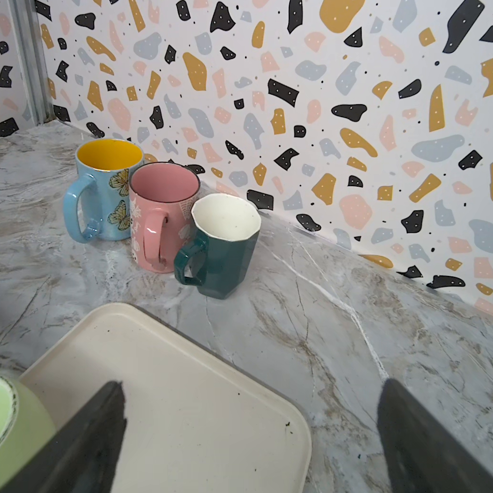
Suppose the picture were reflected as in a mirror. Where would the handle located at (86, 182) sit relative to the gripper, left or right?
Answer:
right
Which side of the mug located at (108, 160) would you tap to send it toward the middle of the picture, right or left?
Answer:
left
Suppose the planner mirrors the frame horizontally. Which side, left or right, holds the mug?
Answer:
right
